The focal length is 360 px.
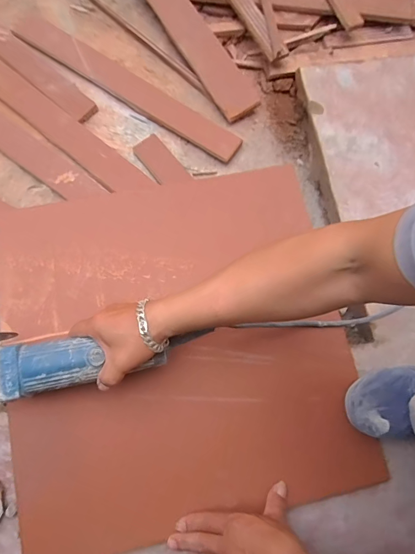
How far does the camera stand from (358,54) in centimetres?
71.4

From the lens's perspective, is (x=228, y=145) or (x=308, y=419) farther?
(x=228, y=145)

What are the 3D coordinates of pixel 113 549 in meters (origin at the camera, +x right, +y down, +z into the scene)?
(-0.123, 0.353, 0.463)

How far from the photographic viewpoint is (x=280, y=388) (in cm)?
52.8

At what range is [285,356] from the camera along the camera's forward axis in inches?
21.03

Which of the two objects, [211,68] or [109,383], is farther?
[211,68]

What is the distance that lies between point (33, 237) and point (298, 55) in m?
0.594

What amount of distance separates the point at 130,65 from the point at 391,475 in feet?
2.709

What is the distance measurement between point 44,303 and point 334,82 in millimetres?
636

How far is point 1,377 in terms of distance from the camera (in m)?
0.406

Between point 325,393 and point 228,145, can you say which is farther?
point 228,145

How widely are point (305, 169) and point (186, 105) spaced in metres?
0.259

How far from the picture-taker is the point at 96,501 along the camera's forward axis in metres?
0.477

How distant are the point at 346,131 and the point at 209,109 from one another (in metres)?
0.251

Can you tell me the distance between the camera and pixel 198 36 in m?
0.688

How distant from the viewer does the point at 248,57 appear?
71.7 cm

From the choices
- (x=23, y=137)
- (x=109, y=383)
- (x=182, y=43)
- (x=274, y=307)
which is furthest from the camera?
(x=182, y=43)

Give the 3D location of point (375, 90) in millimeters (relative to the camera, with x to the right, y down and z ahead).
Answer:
(308, -345, 688)

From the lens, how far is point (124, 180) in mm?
619

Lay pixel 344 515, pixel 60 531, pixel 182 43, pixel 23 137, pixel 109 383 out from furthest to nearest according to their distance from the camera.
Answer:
pixel 182 43 > pixel 23 137 > pixel 344 515 > pixel 60 531 > pixel 109 383

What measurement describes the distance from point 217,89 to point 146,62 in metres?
0.156

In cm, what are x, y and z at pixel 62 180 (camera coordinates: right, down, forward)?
(-25.3, -16.8, 61.4)

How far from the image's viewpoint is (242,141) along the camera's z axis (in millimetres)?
663
